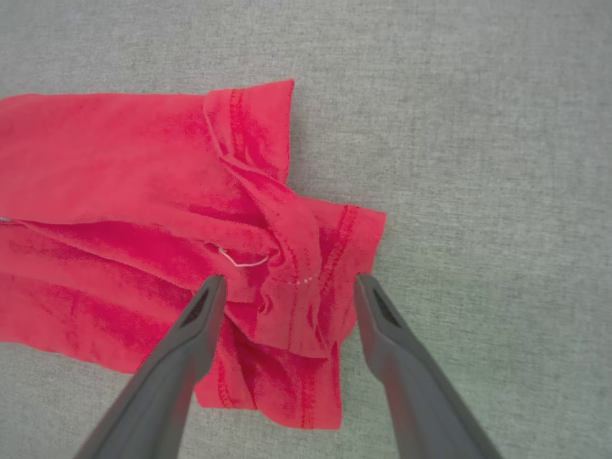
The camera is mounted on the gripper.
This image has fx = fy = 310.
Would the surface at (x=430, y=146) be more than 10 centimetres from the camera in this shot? yes
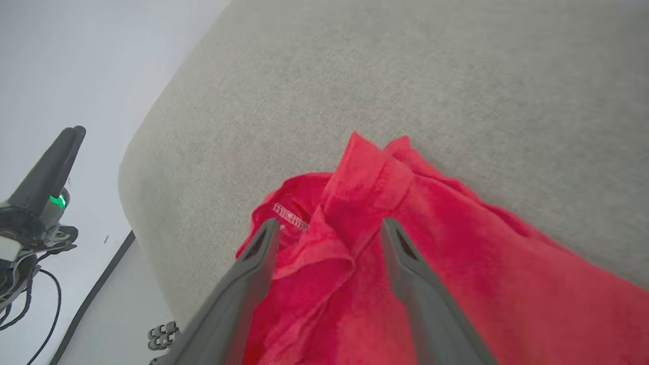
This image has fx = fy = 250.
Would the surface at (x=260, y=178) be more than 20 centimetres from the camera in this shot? yes
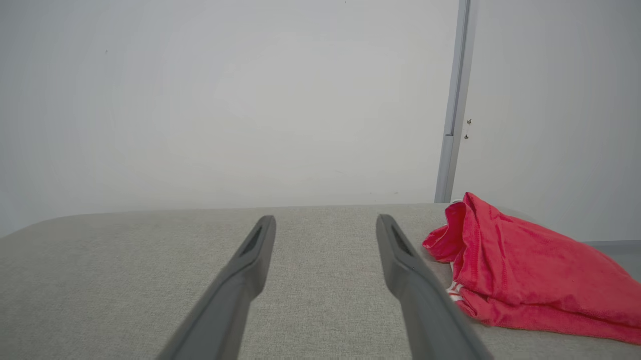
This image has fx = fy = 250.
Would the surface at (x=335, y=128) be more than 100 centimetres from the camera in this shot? no
